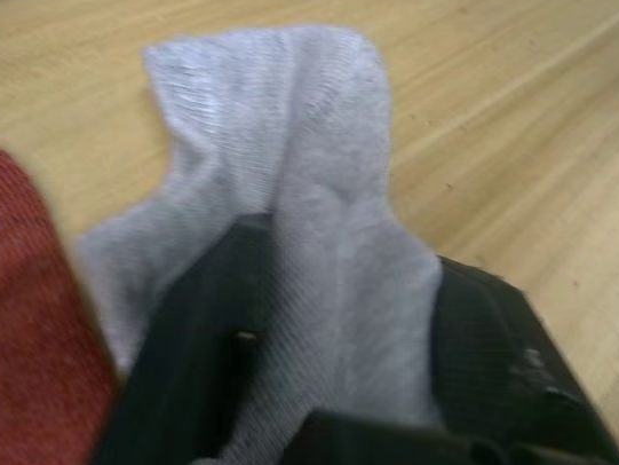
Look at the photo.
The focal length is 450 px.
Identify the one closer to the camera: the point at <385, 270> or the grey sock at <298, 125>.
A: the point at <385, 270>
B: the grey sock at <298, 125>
A
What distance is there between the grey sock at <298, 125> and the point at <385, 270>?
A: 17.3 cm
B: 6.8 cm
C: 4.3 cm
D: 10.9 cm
C
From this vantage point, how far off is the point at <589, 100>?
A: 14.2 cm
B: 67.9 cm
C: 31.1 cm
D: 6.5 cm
A
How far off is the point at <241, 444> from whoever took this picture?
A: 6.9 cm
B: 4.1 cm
A
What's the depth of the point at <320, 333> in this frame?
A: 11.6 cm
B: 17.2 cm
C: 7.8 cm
C
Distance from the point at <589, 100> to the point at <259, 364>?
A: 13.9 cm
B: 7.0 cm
A
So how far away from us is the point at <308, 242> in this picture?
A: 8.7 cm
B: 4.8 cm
A
